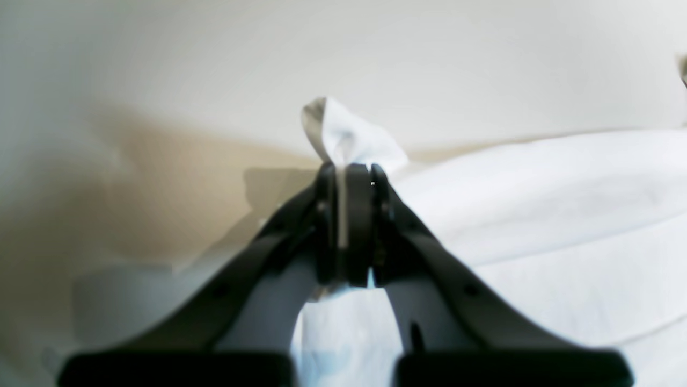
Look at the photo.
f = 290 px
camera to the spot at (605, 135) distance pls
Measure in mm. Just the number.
204

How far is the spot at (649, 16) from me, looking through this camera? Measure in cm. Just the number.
22.8

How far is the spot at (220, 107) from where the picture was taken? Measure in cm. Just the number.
17.9

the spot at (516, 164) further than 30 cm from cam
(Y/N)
N

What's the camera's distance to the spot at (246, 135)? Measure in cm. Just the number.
18.0

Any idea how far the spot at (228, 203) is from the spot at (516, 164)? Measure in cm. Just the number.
18.2

